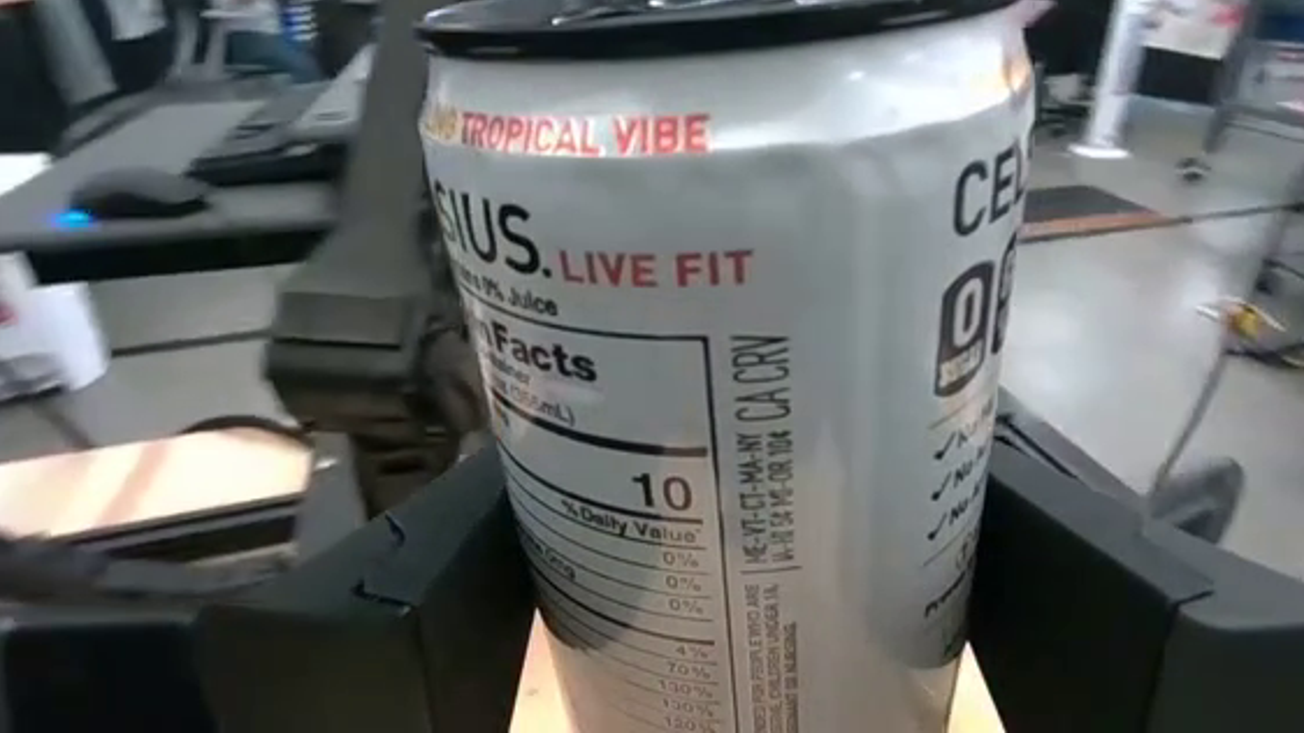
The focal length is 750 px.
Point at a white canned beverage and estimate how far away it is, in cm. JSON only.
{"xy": [725, 140], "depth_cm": 4.8}
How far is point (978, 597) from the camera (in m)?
0.089
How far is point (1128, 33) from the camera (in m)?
3.918
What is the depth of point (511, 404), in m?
0.066
